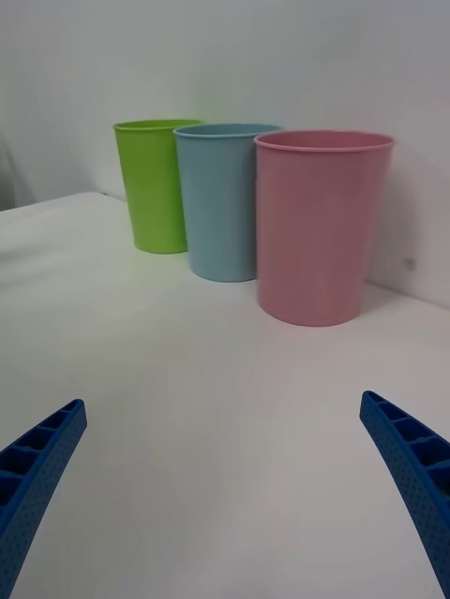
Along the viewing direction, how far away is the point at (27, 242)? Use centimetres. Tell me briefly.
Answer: The point at (27, 242) has a depth from the camera of 77.3 centimetres.
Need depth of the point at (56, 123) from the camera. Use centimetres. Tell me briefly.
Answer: The camera sees the point at (56, 123) at a depth of 116.0 centimetres.
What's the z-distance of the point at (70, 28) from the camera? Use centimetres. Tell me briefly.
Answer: The camera sees the point at (70, 28) at a depth of 91.0 centimetres.
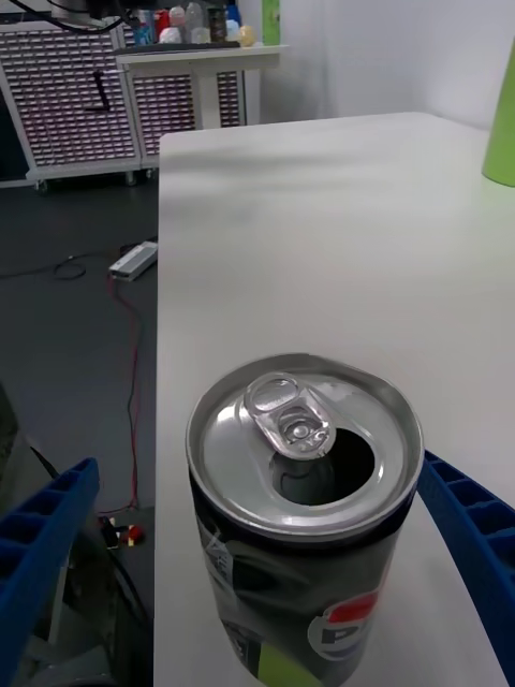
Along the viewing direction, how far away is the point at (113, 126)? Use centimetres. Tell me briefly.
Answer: The point at (113, 126) has a depth from the camera of 318.8 centimetres.
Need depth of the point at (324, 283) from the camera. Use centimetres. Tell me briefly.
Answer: The camera sees the point at (324, 283) at a depth of 35.1 centimetres.
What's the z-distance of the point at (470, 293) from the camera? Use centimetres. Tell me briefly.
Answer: The camera sees the point at (470, 293) at a depth of 32.8 centimetres.
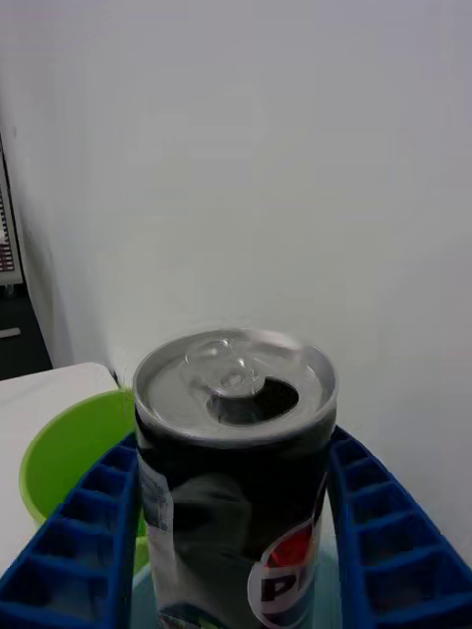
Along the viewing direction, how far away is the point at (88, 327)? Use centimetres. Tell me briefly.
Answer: The point at (88, 327) has a depth from the camera of 99.2 centimetres.
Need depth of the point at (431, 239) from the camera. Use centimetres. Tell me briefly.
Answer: The camera sees the point at (431, 239) at a depth of 17.6 centimetres.
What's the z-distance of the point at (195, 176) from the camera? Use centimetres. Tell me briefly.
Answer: The camera sees the point at (195, 176) at a depth of 36.3 centimetres.
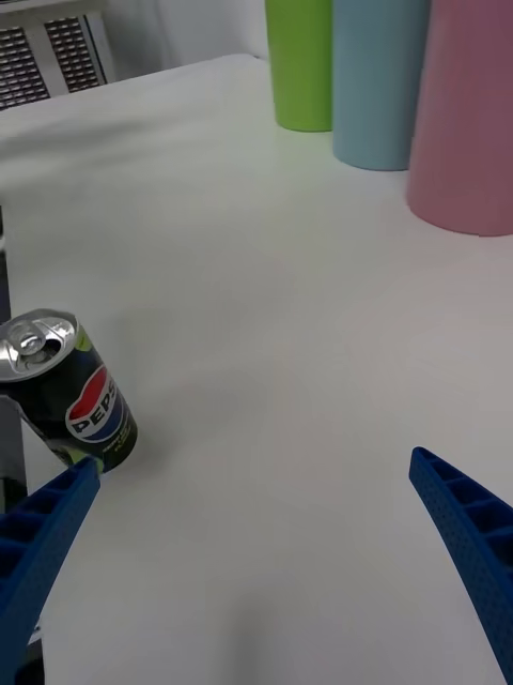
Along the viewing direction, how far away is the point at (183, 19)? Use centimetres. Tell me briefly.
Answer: The point at (183, 19) has a depth from the camera of 133.7 centimetres.
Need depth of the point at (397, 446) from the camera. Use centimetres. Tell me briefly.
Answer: The camera sees the point at (397, 446) at a depth of 26.7 centimetres.
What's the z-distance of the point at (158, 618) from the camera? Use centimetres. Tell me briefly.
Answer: The camera sees the point at (158, 618) at a depth of 21.4 centimetres.
